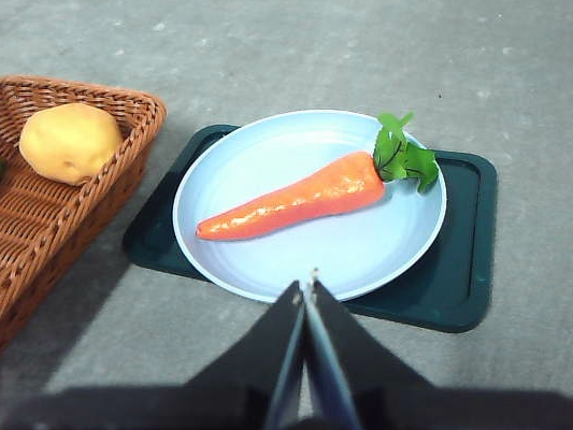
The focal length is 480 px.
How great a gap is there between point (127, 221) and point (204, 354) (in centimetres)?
14.2

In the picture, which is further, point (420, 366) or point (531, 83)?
point (531, 83)

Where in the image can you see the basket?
(28, 234)

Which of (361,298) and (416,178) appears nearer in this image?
(361,298)

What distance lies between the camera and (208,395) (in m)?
0.058

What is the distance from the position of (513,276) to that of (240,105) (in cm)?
30.7

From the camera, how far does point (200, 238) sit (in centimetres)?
35.2

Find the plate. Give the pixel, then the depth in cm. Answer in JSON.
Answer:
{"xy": [383, 255], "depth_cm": 33.8}

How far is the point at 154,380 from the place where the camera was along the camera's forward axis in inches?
12.13

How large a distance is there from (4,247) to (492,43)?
0.511 meters

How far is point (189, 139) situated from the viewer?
47.0 cm

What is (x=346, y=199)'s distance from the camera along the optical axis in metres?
0.348

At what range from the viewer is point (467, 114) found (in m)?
0.447

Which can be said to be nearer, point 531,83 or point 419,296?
point 419,296

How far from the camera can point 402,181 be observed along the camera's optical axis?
1.252 feet

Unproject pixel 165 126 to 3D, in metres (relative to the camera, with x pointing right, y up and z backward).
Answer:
(-0.121, 0.089, -0.488)

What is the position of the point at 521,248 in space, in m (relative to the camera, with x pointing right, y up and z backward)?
(0.167, -0.024, -0.339)

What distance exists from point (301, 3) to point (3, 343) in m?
0.525

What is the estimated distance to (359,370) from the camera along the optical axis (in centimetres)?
8.4
